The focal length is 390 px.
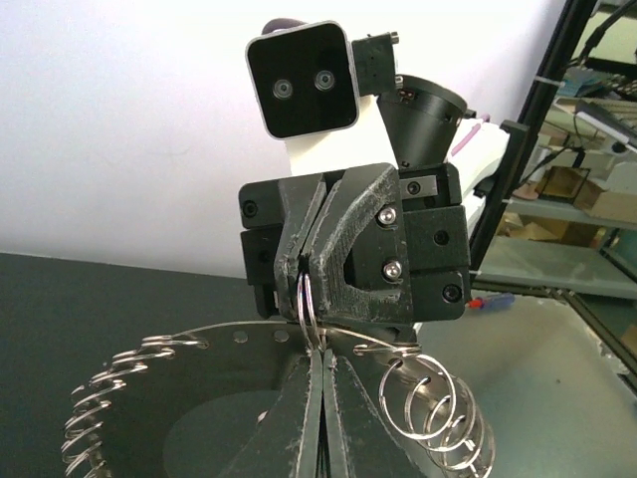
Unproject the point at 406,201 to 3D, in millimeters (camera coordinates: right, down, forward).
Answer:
(39, -18, 177)

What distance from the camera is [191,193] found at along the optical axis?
70.2 cm

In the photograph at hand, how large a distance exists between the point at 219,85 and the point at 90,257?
426mm

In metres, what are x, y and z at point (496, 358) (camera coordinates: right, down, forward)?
(0.293, 0.194, 0.649)

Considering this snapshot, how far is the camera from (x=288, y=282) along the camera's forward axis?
0.10 m

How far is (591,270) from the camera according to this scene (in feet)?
8.38

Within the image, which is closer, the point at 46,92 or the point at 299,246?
the point at 299,246

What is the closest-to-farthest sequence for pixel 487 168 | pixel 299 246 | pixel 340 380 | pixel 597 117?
pixel 340 380 < pixel 299 246 < pixel 487 168 < pixel 597 117

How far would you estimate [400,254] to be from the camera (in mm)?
152

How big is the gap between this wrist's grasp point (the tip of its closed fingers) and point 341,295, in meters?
0.02

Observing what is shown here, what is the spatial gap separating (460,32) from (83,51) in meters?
0.57

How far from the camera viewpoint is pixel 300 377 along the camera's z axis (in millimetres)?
79

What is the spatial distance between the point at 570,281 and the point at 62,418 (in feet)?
8.77

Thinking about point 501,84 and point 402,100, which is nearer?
point 402,100

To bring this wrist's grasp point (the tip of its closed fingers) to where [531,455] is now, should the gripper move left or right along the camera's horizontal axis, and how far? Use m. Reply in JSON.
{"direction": "right", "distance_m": 0.274}

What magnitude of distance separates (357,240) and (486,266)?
7.988 ft

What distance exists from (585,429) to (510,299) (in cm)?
28.3

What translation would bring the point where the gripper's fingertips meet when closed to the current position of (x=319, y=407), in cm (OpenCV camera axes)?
(-0.1, -0.5, -2.9)

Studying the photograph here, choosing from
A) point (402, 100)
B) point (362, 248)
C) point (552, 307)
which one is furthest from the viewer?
point (552, 307)

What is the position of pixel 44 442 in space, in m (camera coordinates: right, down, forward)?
(-0.296, 0.216, 0.416)

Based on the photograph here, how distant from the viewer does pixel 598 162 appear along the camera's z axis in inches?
28.87

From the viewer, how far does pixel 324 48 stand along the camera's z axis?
154 mm

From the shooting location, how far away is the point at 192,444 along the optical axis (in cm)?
44.1

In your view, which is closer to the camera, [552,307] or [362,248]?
[362,248]

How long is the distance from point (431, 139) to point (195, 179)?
54.0 cm

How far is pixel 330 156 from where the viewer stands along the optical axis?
0.18m

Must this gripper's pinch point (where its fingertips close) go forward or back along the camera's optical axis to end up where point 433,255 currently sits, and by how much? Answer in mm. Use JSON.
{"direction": "forward", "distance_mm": 71}
